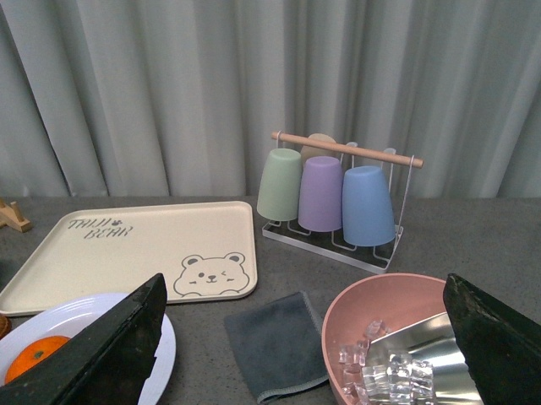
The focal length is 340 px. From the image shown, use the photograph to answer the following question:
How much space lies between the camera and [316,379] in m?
0.378

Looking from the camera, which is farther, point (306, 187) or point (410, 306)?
point (306, 187)

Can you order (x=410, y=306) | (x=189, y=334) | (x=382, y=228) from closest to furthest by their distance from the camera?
(x=410, y=306), (x=189, y=334), (x=382, y=228)

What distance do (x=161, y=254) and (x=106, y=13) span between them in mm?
420

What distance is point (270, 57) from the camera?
0.626 meters

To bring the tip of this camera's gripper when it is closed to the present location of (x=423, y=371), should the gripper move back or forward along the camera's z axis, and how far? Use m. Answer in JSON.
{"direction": "forward", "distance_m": 0.222}

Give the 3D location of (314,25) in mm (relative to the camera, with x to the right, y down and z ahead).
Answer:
(82, -339, 625)

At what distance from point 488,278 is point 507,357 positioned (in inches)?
21.38

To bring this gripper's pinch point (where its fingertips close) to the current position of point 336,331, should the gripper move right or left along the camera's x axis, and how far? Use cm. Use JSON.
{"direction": "right", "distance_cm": 6.4}

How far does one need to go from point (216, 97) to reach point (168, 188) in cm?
25.2

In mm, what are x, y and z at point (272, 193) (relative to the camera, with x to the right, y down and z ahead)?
(3, -21, 557)

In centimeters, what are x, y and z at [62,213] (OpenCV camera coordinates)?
(-44.5, 1.6, 71.5)

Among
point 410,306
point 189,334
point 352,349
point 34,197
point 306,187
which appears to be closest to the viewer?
point 352,349

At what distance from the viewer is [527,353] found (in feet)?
0.234

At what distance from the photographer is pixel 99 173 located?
0.760m

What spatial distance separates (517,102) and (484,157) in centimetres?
12.6

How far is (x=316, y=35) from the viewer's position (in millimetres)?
633

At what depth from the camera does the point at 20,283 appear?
0.530m

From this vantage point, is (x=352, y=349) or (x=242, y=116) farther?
(x=242, y=116)

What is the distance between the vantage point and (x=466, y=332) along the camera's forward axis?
9.0 cm

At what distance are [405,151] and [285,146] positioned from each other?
30.1 centimetres

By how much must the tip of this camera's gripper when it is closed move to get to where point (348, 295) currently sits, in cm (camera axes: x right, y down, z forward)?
(7.9, 7.7, 27.3)

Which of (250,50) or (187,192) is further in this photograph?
(187,192)

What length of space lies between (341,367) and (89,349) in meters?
0.338

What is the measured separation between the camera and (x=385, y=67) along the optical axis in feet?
2.105

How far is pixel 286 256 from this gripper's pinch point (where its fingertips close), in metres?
0.487

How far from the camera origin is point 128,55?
1.994ft
